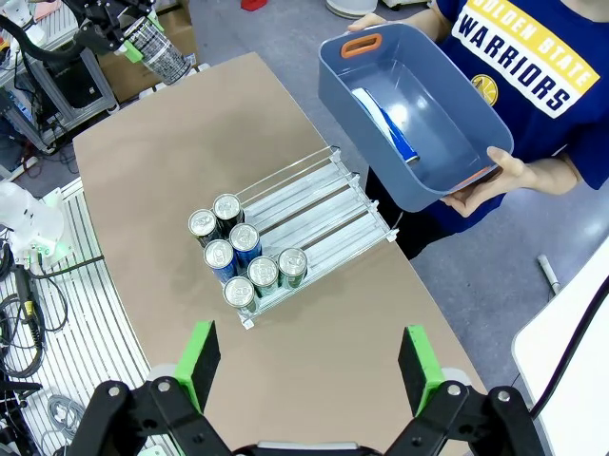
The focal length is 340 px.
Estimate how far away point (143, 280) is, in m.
0.688
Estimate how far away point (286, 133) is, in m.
0.824
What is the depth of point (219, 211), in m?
0.614
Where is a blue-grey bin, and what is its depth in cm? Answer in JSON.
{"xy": [442, 116], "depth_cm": 54.9}
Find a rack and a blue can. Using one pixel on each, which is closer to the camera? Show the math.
Rack: at (311, 206), depth: about 76.2 cm
Blue can: at (219, 254), depth: about 57.2 cm
Comparison: 57.2 < 76.2
Answer: blue can
